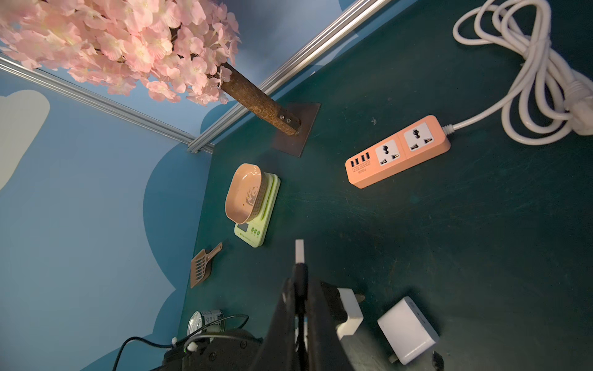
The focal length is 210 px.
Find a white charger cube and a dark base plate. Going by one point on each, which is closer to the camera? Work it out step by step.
White charger cube: at (410, 334), depth: about 26.0 cm
Dark base plate: at (291, 144), depth: about 57.2 cm
Depths: 26.0 < 57.2
Closer: white charger cube
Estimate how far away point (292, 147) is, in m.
0.567
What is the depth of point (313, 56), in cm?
53.5
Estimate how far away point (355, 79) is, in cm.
48.3
